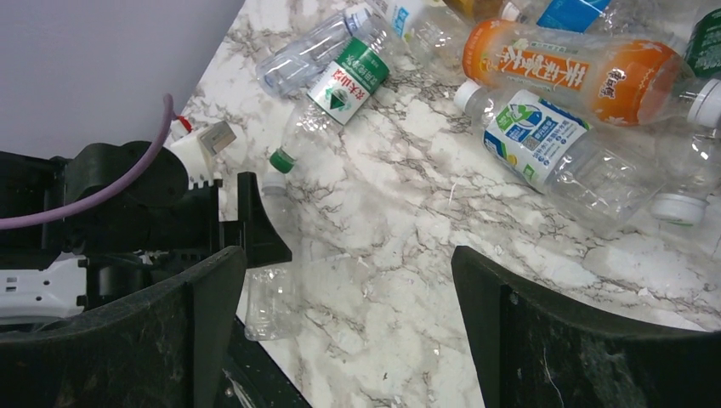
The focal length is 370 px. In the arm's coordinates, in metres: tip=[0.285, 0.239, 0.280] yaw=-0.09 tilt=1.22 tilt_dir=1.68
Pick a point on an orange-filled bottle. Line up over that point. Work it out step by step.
Orange-filled bottle: pixel (624, 76)
Spot straight below the gripper: (480, 289)
Offset right in the image: about 0.138 m
Offset up in the image: about 0.141 m
Image right, in the arm's axes = (cos(yaw), sin(yaw)) = (cos(-0.09), sin(-0.09)) = (0.996, -0.090)
Image up, in the arm's axes = (-sin(yaw), cos(yaw)) = (0.090, 0.996)
Move = offset right * image right + offset up * image up = 0.138 * (0.996, -0.090) + 0.141 * (0.090, 0.996) = (0.150, 0.128) m
New position = tip + move = (0.285, 0.239) + (0.150, 0.128) = (0.435, 0.367) m
Distance to move = sqrt(0.150^2 + 0.128^2) = 0.197 m
Lined up before moving (within 0.02 m)? 0.197 >= 0.02, so no
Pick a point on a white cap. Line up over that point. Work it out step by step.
White cap: pixel (679, 210)
Spot straight below the gripper: (480, 289)
Offset right in the image: about 0.162 m
Offset up in the image: about 0.049 m
Image right, in the arm's axes = (cos(yaw), sin(yaw)) = (cos(-0.09), sin(-0.09)) = (0.996, -0.090)
Image up, in the arm's axes = (-sin(yaw), cos(yaw)) = (0.090, 0.996)
Move = offset right * image right + offset up * image up = 0.162 * (0.996, -0.090) + 0.049 * (0.090, 0.996) = (0.166, 0.034) m
New position = tip + move = (0.285, 0.239) + (0.166, 0.034) = (0.451, 0.273) m
Distance to move = sqrt(0.166^2 + 0.034^2) = 0.169 m
Lined up before moving (within 0.02 m)? 0.169 >= 0.02, so no
